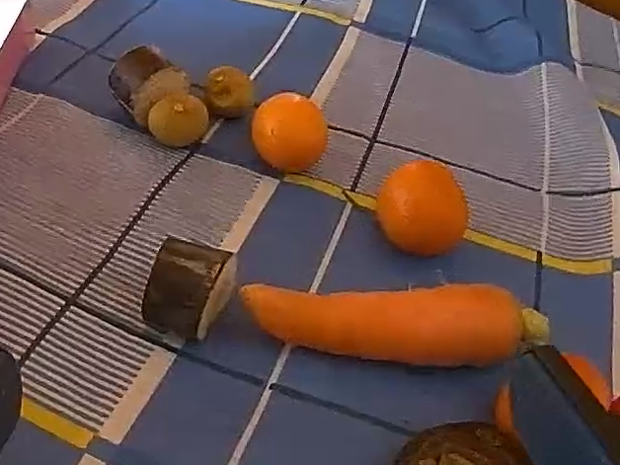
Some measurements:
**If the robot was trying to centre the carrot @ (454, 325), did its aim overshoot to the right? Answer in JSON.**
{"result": "no"}

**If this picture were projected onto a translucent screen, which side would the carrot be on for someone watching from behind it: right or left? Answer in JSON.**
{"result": "left"}

